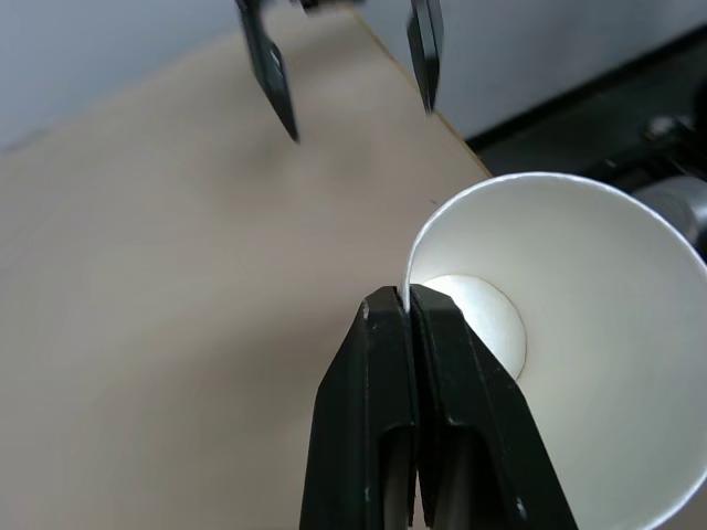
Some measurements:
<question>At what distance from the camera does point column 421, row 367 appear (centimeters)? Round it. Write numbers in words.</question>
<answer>Seven centimetres.</answer>
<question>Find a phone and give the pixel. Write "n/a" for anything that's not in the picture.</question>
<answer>n/a</answer>
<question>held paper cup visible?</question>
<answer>Yes.</answer>
